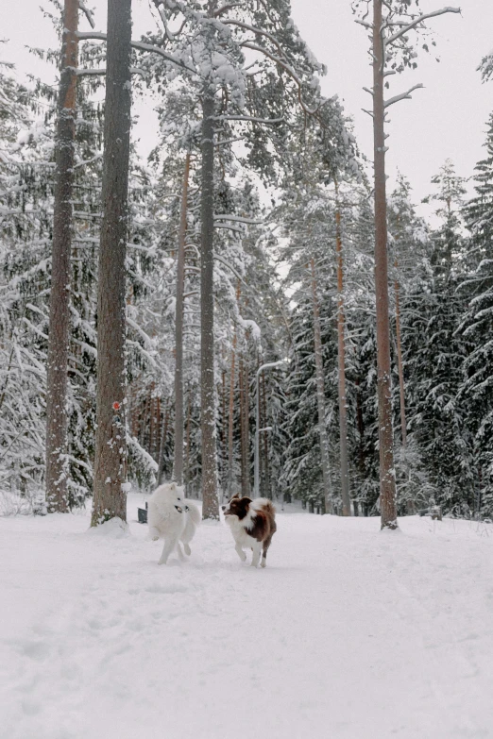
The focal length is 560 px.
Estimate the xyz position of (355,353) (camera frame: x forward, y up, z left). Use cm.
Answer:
(2895, 84, -569)

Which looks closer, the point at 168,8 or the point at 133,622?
the point at 133,622

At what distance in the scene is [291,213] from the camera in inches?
998

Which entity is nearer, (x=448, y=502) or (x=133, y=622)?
(x=133, y=622)

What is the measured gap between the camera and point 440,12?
12664mm

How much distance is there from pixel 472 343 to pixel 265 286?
37.2ft

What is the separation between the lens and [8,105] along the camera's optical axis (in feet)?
46.9

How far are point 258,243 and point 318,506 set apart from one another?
2301 centimetres

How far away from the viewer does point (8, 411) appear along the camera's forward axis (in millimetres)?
13469

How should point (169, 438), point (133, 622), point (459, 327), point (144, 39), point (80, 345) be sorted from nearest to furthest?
point (133, 622)
point (144, 39)
point (80, 345)
point (459, 327)
point (169, 438)

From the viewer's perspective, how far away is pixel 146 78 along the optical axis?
10.5 m

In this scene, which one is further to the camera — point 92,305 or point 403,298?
point 403,298

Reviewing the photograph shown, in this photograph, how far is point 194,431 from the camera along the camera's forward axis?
3972 centimetres

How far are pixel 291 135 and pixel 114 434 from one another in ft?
30.7

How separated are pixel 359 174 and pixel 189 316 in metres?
13.7

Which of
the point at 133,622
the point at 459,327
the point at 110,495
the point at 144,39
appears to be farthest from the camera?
the point at 459,327

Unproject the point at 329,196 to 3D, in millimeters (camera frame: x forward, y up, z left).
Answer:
(24484, 7620, -3644)

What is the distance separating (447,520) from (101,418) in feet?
39.5

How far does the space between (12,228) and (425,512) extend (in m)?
17.1

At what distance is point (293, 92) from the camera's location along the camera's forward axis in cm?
1300

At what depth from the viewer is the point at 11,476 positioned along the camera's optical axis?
12.9m

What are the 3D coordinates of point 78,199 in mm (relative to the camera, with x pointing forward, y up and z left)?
(13500, 4133, 4075)

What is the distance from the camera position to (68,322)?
1125 centimetres
